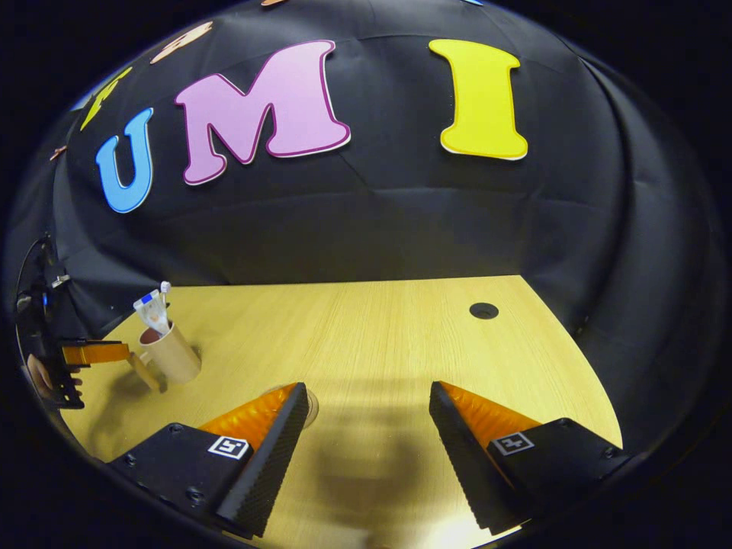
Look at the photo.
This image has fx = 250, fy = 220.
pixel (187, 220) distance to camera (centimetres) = 47.3
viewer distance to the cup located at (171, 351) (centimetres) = 27.7
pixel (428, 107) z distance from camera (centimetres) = 31.6
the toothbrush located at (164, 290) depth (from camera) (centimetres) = 28.6
